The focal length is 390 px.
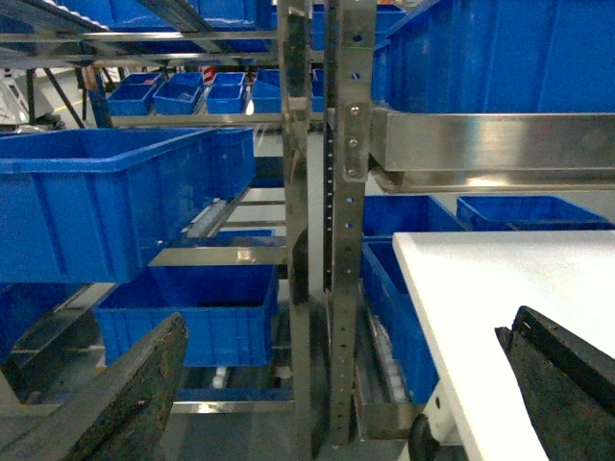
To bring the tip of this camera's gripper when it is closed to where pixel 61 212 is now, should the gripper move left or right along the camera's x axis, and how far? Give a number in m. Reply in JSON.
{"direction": "left", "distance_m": 0.328}

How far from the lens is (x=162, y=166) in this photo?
0.624 metres

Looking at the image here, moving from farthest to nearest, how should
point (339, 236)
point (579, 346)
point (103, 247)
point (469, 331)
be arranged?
point (339, 236) → point (103, 247) → point (469, 331) → point (579, 346)

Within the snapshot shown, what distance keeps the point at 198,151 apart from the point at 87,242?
1.265 feet

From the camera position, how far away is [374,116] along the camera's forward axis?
1.883 ft

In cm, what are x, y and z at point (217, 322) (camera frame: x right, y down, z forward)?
(-23.8, 19.5, 92.1)

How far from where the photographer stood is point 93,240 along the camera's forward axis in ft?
1.628

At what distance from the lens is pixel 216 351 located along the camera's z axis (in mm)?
954

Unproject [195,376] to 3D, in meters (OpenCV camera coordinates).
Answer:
(-0.398, 0.446, 1.257)

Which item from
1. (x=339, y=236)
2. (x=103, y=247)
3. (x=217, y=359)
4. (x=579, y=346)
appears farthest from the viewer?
(x=217, y=359)

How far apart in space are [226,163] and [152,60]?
425 millimetres

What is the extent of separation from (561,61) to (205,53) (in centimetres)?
83.0

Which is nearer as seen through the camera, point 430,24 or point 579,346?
point 579,346

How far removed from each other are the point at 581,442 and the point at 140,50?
1.134 metres

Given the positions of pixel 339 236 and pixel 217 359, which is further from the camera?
pixel 217 359

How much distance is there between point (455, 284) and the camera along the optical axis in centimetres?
48.6

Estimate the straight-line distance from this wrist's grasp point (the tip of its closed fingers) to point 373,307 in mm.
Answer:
985

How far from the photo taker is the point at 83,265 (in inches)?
20.17

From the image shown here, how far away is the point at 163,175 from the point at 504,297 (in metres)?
0.532

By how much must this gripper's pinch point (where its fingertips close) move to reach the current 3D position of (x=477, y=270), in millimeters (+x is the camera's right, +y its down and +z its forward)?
(202, 17, 414)

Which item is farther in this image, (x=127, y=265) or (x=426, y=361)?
(x=426, y=361)

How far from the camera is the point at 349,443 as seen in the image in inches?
41.64

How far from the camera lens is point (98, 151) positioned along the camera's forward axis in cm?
89.7

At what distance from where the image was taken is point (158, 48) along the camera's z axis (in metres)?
0.943

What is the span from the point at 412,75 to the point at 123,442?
0.721m

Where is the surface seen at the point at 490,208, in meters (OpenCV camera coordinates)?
(0.699, -0.128, 1.570)

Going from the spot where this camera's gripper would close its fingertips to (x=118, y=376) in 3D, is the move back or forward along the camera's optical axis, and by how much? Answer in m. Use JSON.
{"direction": "back", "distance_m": 0.025}
